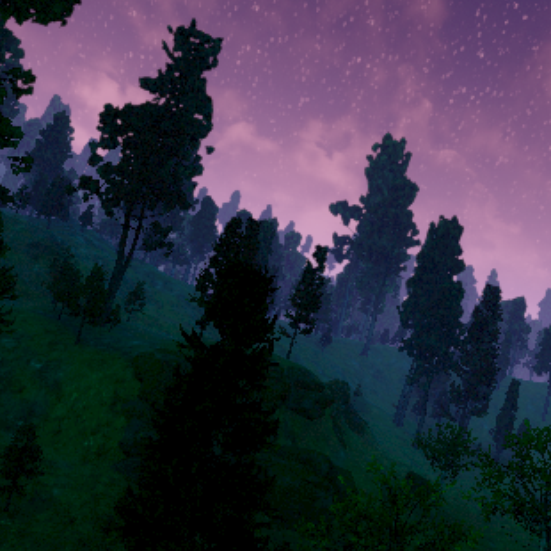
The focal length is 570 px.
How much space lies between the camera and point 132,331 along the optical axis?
79799 mm

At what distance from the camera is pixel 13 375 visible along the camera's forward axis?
6025 cm

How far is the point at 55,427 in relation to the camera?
56.6 m

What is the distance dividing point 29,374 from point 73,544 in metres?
21.9

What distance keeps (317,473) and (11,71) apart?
47975 mm

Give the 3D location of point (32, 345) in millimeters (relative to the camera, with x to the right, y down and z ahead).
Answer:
(-24949, 7149, 64786)

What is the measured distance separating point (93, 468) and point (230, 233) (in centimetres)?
2860

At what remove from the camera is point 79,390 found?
59688mm

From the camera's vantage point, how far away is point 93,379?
199 feet

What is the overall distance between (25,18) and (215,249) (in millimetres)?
29931

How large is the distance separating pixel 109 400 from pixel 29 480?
11.7 m

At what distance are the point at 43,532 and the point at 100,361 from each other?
69.5 ft

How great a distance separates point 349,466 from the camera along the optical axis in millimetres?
70663

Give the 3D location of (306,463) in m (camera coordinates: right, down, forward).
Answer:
(3.86, 19.99, 62.60)

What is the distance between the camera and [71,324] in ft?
239

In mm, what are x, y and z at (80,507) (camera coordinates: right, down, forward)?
(-14364, 17555, 47146)

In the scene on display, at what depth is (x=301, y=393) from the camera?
7277cm

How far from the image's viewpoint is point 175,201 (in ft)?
267
